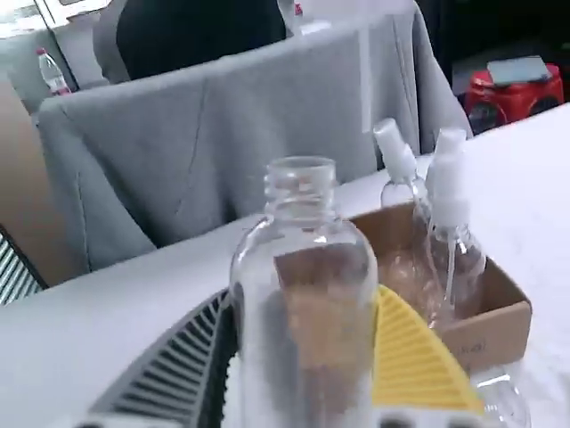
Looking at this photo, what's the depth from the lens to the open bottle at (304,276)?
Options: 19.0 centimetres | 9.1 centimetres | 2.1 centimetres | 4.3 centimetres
9.1 centimetres
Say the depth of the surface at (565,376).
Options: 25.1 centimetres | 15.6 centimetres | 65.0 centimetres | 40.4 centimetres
25.1 centimetres
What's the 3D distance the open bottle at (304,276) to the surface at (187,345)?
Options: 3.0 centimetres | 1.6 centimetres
3.0 centimetres
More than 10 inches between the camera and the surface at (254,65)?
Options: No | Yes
Yes
